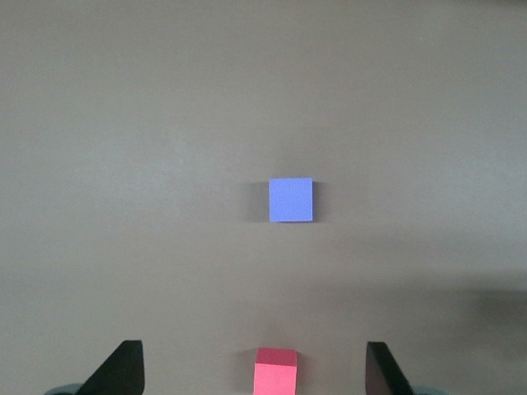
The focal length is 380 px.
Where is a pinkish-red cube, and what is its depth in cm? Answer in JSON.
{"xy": [275, 376], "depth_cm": 54.4}
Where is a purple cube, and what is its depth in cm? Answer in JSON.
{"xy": [291, 198], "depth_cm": 53.3}
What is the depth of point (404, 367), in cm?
59.9
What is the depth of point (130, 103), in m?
0.585
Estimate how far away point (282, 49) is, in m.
0.578
